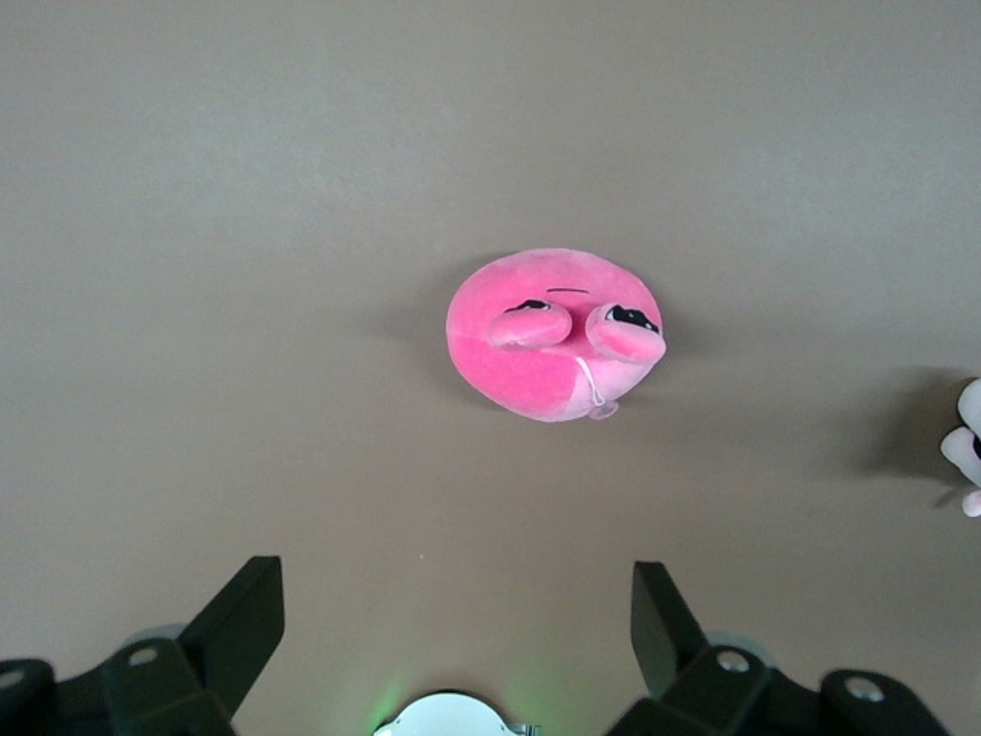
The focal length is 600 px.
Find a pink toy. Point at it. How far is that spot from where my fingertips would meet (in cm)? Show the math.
Where the fingertips would meet: at (457, 599), depth ≈ 16.4 cm
Pink toy: at (554, 330), depth ≈ 41.6 cm
Forward = object depth − fingertip depth = 41.6 − 16.4 = 25.2 cm
Right of the fingertips ≈ 5.2 cm
Down from the fingertips ≈ -9.3 cm
Total distance = √(forward² + right² + down²) = √(25.2² + 5.2² + (-9.3)²) = 27.4 cm
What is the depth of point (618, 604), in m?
0.67
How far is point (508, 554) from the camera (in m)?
0.66
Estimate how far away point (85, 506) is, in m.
0.67
